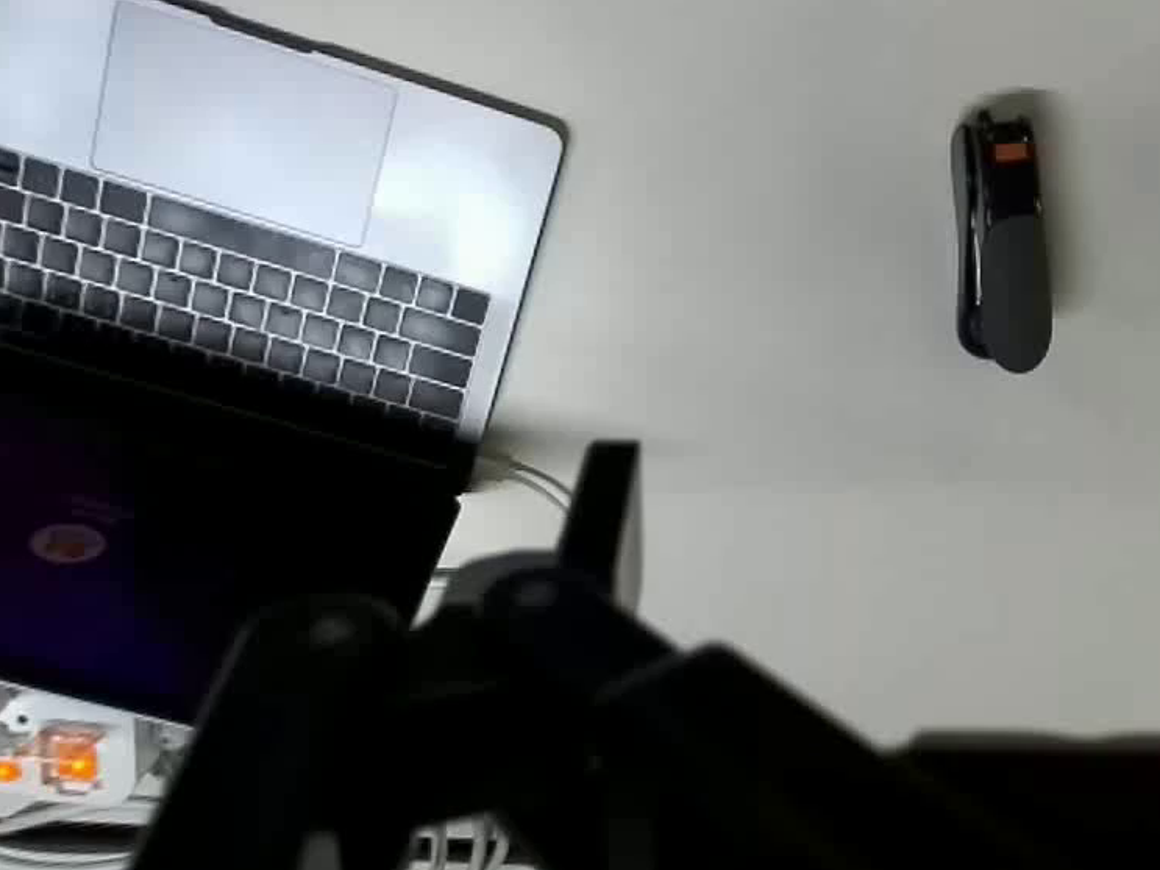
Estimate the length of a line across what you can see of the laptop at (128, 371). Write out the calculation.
Real size ≈ 31.4 cm
Opposite edges: (27, 687), (241, 20)
Size in pixels = √((241 - 27)² + (687 - 20)²) = 700 px
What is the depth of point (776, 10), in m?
0.569
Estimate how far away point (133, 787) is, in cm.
64.2
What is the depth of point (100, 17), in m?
0.550
